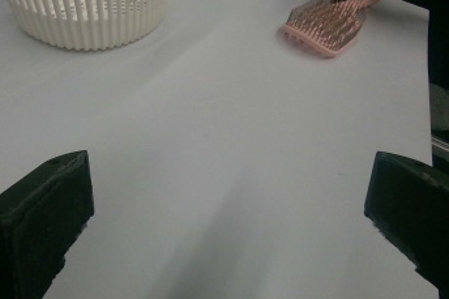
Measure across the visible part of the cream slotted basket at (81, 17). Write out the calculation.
Real size ≈ 12.7 cm
Edge pixels: (16, 18), (162, 18)
Size in the image = 162 - 16 = 146 px
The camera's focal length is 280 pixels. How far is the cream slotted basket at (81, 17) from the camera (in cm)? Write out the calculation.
Distance = focal length * real size / size in the image = 280 * 12.7 / 146 = 24.4 cm
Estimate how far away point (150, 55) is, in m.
0.27
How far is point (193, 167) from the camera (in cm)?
19.5
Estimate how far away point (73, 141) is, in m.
0.19
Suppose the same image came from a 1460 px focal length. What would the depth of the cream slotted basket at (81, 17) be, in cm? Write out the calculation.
Distance = focal length * real size / size in the image = 1460 * 12.7 / 146 = 127.0 cm
